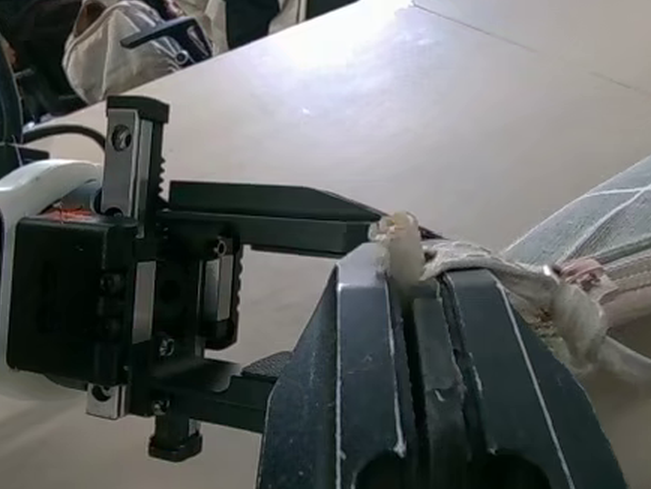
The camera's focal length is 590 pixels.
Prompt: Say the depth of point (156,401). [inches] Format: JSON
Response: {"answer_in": 5.8}

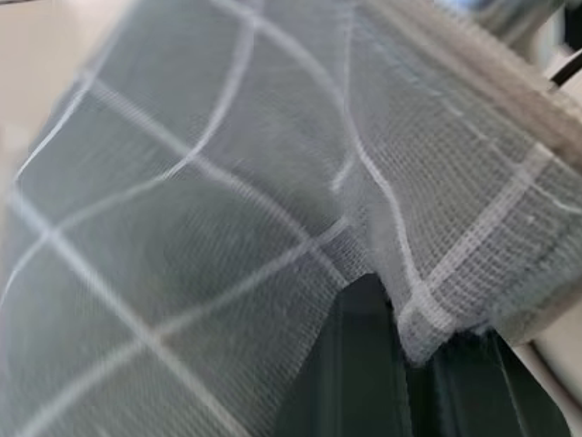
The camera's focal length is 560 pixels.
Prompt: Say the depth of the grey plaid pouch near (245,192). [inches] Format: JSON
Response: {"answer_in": 4.6}

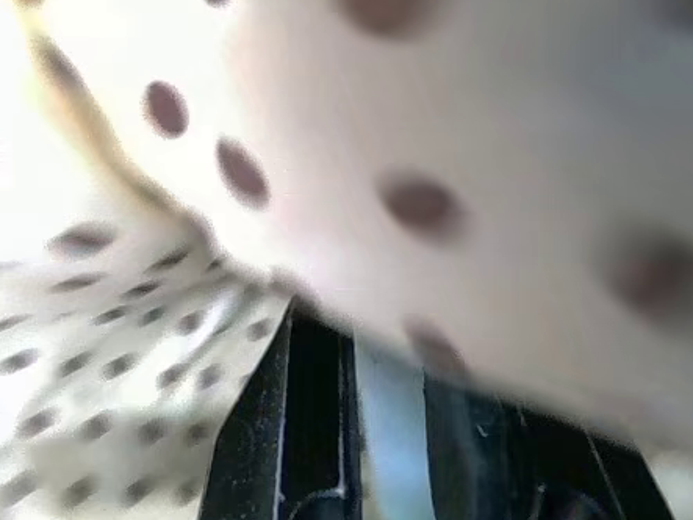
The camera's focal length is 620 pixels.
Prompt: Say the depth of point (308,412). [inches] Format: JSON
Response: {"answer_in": 2.7}

